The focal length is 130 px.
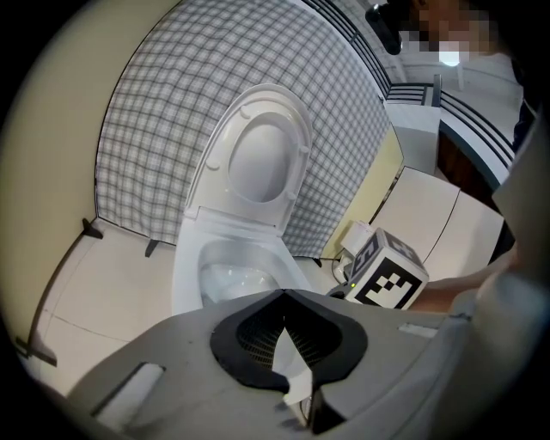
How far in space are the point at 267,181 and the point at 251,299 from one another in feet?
1.503

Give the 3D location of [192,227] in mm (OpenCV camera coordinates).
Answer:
(-244, 18, 334)

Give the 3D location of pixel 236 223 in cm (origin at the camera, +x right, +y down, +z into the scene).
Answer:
(-13.8, 0.7, 43.0)

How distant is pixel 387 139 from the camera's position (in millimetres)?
978

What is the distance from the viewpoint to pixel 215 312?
66 mm

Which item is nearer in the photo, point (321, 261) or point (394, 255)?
point (394, 255)

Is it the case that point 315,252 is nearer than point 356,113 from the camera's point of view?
No

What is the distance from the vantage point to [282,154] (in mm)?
476

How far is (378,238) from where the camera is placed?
123mm

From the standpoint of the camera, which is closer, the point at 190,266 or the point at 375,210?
the point at 190,266

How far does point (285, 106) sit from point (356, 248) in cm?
130.0

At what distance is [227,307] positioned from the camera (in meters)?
0.074

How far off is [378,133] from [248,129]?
4.194ft

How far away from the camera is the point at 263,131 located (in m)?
0.419

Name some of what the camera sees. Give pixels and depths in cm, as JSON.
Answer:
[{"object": "toilet bowl", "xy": [191, 257], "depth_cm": 25.1}]

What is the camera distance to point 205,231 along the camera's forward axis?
13.76 inches

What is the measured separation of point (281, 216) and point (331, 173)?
637 mm

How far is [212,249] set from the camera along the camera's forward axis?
0.351 m
